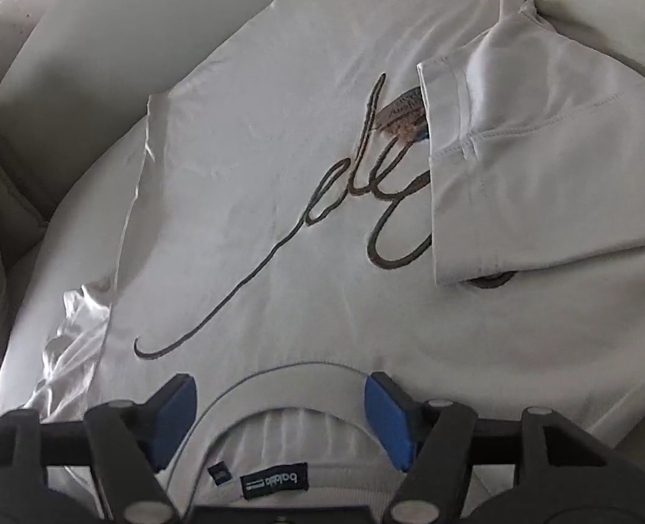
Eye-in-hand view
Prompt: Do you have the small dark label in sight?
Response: Yes.

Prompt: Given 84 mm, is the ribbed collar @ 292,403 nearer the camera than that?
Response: No.

